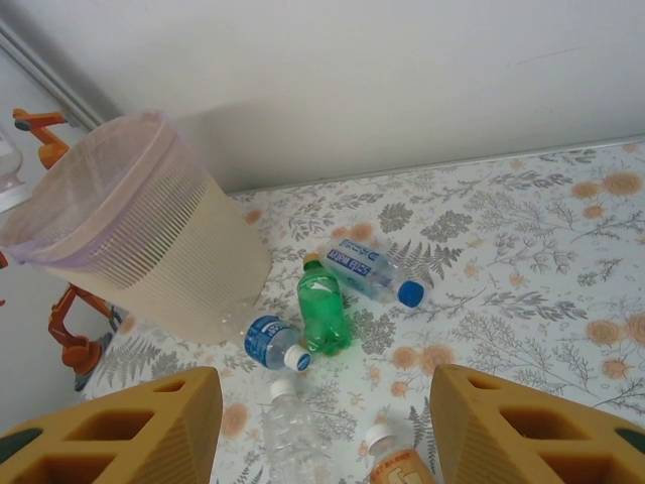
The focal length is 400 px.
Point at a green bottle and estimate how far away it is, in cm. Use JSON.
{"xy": [328, 333], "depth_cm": 50.7}
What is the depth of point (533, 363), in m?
0.43
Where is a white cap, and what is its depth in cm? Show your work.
Pixel: (296, 357)
Opposite edges: (285, 352), (308, 362)
Size in the image = √((308 − 285)² + (362 − 352)²) = 25 px
Real size ≈ 3.3 cm
Distance from the camera = focal length × real size / size in the image = 400 × 3.3 / 25 = 52.8 cm
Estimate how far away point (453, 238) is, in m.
0.57
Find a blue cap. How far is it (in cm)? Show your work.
Pixel: (410, 291)
Opposite edges: (400, 287), (421, 300)
Size in the image = √((421 − 400)² + (300 − 287)²) = 25 px
Real size ≈ 3.1 cm
Distance from the camera = focal length × real size / size in the image = 400 × 3.1 / 25 = 49.6 cm
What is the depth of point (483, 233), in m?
0.55
